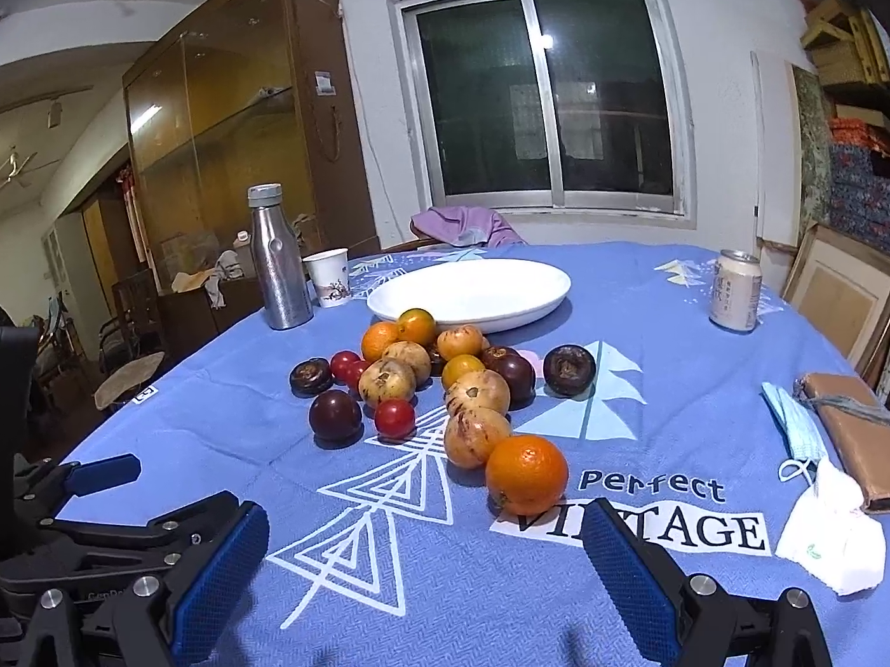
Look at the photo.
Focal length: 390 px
The white plate seen at (493, 294) and the orange seen at (525, 471) are 373 millimetres apart.
The estimated width of the orange seen at (525, 471) is 44 millimetres.
From the viewpoint of this photo, the paper cup is 570 millimetres away.
The estimated distance from the paper cup seen at (327, 268) to the dark purple fruit seen at (570, 369) is 420 millimetres.
